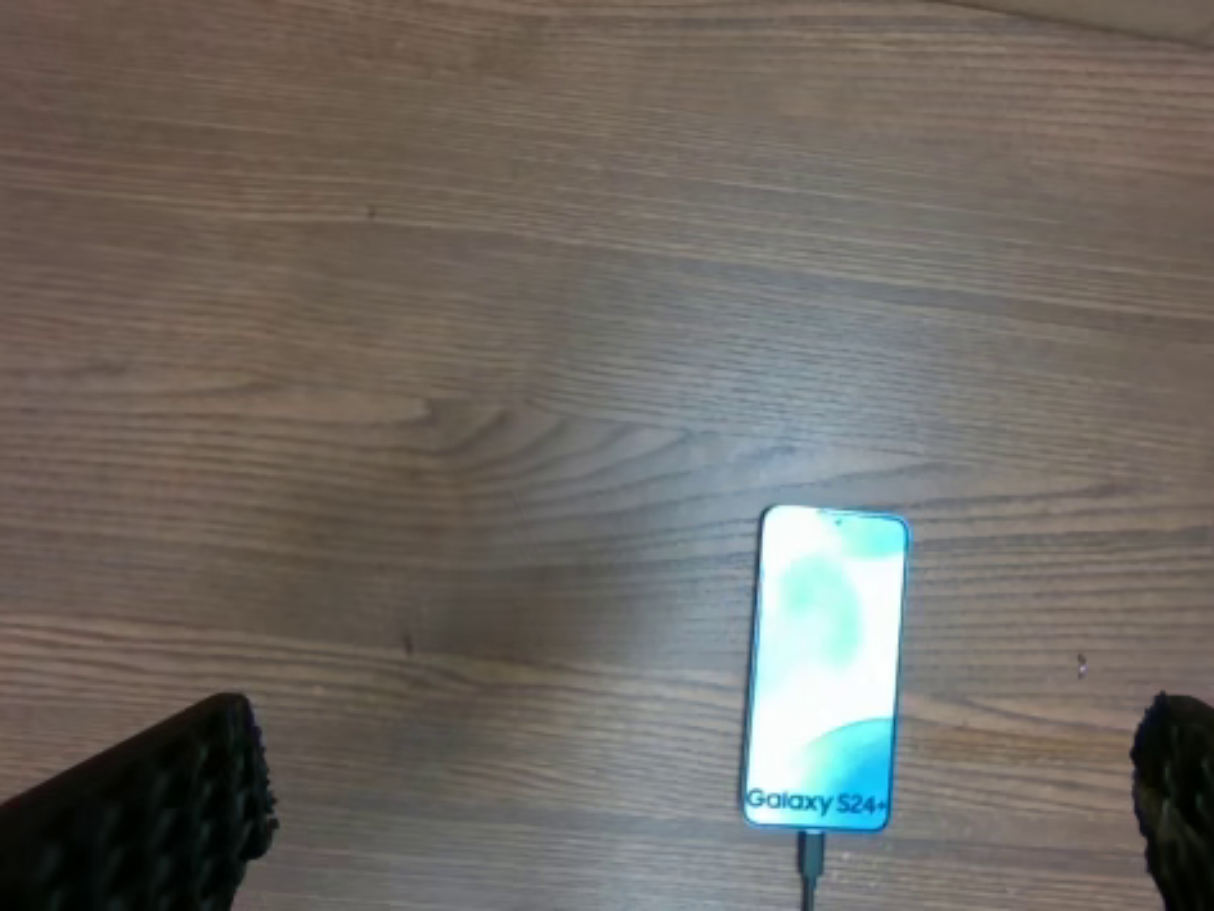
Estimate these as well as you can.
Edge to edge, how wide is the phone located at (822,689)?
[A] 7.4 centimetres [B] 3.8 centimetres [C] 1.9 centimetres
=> A
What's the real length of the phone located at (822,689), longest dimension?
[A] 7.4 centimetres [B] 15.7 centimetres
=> B
